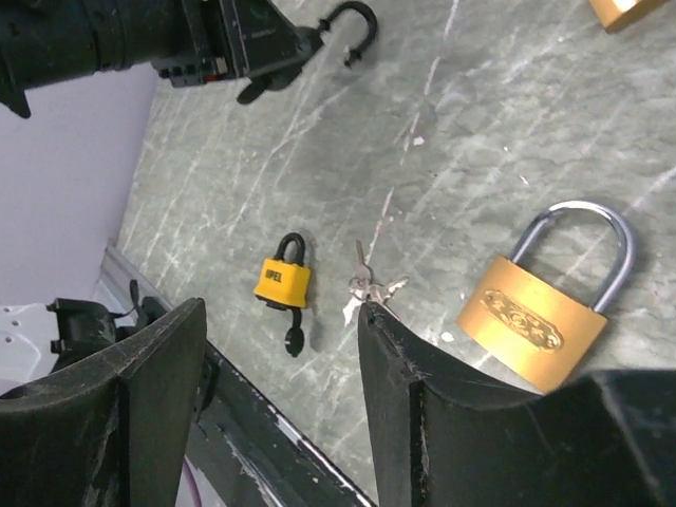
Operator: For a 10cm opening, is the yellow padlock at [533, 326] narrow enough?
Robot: yep
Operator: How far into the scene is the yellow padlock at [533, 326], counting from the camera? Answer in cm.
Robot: 24.7
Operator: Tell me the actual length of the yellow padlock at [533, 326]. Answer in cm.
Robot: 9.8
